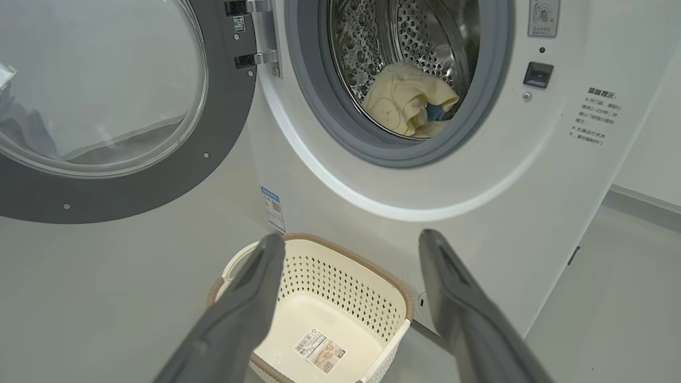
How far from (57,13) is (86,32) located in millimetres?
31

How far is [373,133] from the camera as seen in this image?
1.813 feet

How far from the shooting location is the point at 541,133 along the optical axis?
1.099 ft

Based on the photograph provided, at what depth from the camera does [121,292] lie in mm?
722

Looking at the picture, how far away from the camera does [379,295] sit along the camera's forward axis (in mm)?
574

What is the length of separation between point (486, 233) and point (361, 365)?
0.316 meters

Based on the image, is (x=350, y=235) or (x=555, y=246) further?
(x=350, y=235)

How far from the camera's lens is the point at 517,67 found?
32.9 cm

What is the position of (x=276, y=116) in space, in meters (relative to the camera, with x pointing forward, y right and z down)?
(0.616, -0.113, -0.132)

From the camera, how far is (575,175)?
31.8cm

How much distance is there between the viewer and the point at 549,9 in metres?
0.290

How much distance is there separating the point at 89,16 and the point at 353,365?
601 millimetres

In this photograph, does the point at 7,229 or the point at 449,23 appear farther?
the point at 7,229

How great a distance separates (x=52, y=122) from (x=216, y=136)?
206mm

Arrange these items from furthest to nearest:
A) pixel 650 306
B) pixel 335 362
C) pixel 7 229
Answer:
1. pixel 7 229
2. pixel 650 306
3. pixel 335 362

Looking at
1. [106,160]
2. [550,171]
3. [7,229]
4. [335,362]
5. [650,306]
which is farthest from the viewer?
[7,229]

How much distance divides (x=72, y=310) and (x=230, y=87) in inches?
22.18

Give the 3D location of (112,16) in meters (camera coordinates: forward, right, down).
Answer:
(0.401, -0.263, -0.203)

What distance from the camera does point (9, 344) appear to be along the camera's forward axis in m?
0.622

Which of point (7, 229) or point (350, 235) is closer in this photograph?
point (350, 235)

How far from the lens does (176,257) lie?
2.628 ft

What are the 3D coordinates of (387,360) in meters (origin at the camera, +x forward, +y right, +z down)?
(0.429, 0.060, 0.216)

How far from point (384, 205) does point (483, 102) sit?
0.768 ft
